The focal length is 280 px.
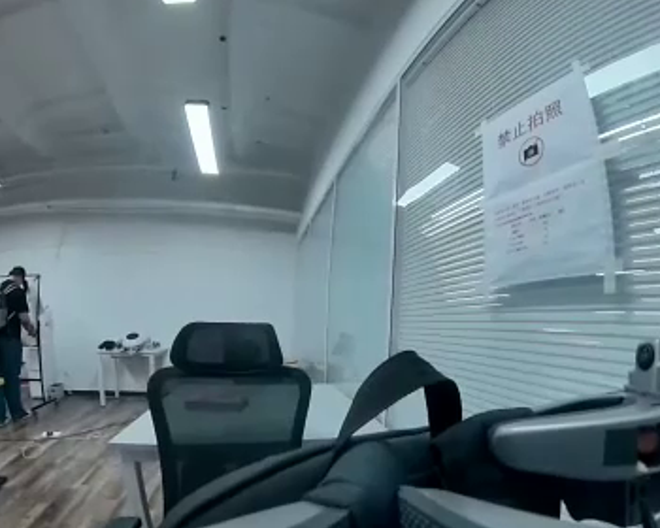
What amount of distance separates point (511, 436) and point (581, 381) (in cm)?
42.9

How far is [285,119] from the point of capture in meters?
3.44

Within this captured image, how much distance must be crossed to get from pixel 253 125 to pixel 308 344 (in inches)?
107.06

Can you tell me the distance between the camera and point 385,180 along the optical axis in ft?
4.53

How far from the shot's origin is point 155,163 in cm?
360.6

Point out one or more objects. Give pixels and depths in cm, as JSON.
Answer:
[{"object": "printed notice", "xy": [544, 176], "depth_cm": 49.8}]

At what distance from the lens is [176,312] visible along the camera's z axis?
150.65 inches

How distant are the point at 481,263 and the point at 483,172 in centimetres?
23.8

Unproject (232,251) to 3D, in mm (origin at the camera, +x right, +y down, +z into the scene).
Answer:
(-1391, -205, 4183)

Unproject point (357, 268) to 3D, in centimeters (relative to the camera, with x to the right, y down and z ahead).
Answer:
(15.1, 2.4, 161.4)

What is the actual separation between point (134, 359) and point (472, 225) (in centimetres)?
448.0

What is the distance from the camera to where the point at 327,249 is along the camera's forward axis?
237.2cm

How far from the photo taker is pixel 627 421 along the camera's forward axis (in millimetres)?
70

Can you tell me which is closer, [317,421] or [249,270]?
[317,421]

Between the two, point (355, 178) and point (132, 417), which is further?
point (132, 417)

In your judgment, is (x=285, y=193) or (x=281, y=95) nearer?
(x=281, y=95)

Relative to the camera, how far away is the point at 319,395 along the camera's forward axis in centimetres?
146.1

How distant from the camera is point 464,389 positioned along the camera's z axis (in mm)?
635
